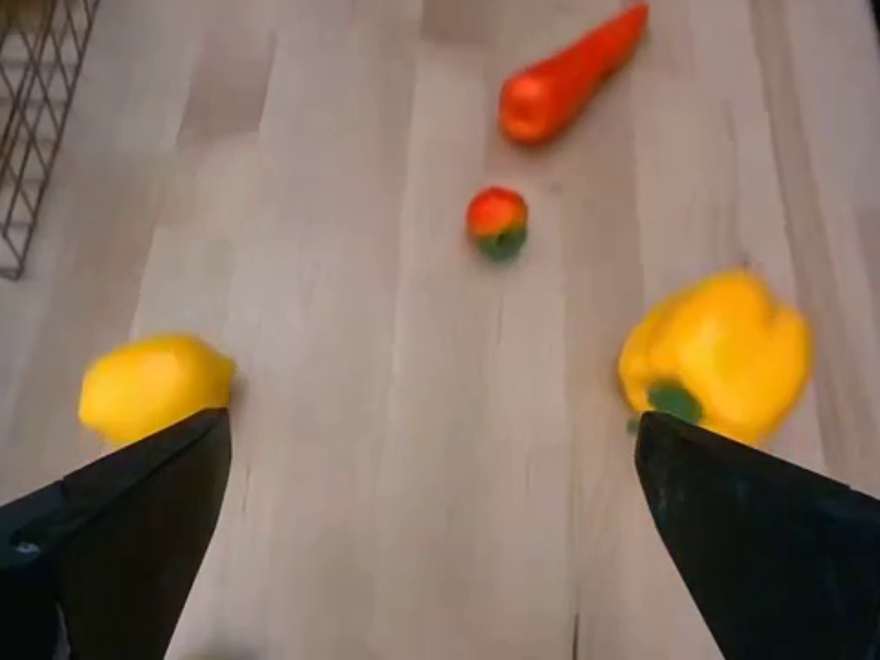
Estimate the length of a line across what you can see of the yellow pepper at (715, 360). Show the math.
Physical size ≈ 7.1 cm
Opposite edges: (660, 304), (777, 422)
Apparent size = √((777 − 660)² + (422 − 304)²) = 166 px
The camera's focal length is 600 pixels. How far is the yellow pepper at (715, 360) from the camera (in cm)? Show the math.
Depth = focal length × physical size ÷ apparent size = 600 × 7.1 ÷ 166 = 25.7 cm
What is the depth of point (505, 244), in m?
0.330
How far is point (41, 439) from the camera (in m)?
0.296
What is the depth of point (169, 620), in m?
0.087
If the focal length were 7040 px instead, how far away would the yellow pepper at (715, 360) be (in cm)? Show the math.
Depth = focal length × physical size ÷ apparent size = 7040 × 7.1 ÷ 166 = 301.1 cm
